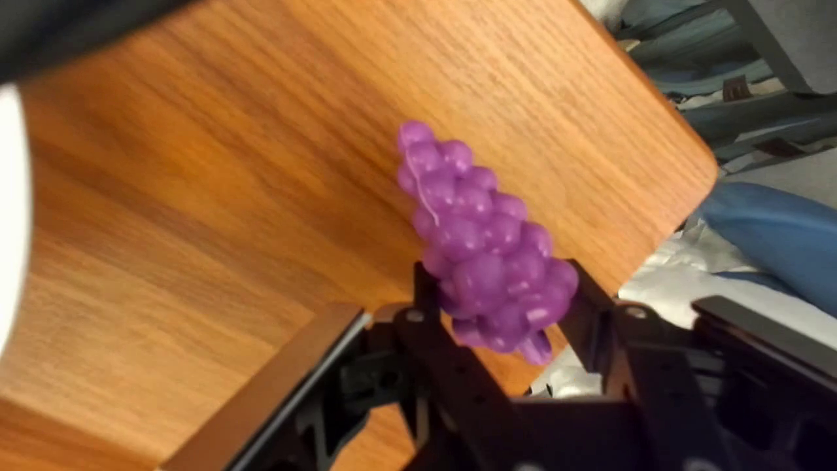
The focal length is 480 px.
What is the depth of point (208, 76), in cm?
15.5
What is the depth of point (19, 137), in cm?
9.3
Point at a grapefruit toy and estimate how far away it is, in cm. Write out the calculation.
Pixel: (484, 248)
Edges: (440, 141), (543, 364)
Span in the image = sqrt((543 - 440)^2 + (364 - 141)^2) = 246 px
Real span: about 7.8 cm
Distance from the camera = focal length * real span / span in the image = 480 * 7.8 / 246 = 15.2 cm
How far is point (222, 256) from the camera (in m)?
0.176
